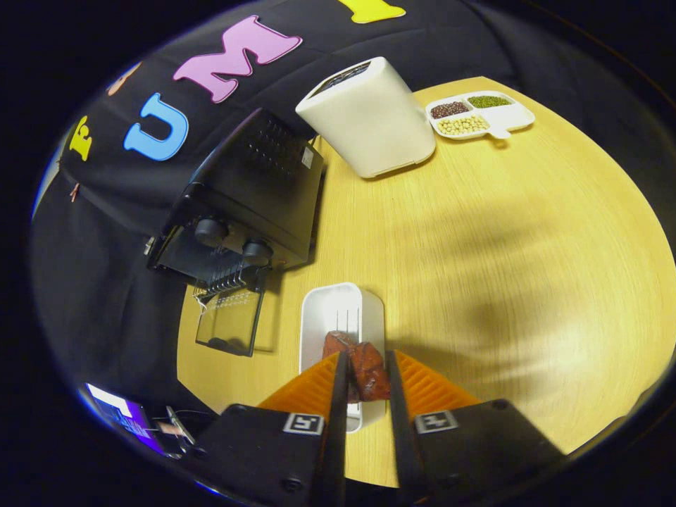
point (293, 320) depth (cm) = 30.5
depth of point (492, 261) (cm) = 17.8
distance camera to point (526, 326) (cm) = 13.4
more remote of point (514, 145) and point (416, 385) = point (514, 145)
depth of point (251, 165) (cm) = 25.5
